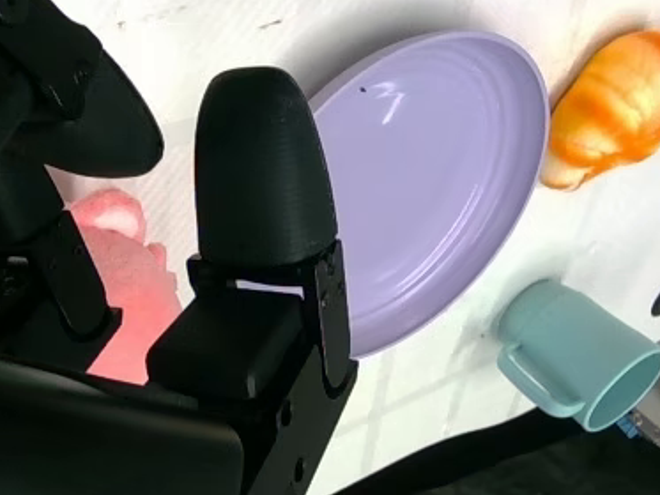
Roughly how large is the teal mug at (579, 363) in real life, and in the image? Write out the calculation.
Actual size ≈ 11.3 cm
Edges: (503, 311), (636, 402)
Size in pixels = √((636 − 503)² + (402 − 311)²) = 161 px
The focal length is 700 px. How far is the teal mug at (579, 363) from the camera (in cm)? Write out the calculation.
Distance = focal length × actual size ÷ size in pixels = 700 × 11.3 ÷ 161 = 49.1 cm
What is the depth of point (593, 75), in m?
0.390
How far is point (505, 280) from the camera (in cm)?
50.9
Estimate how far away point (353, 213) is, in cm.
37.4
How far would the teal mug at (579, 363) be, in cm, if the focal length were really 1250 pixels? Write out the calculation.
Distance = focal length × actual size ÷ size in pixels = 1250 × 11.3 ÷ 161 = 87.7 cm
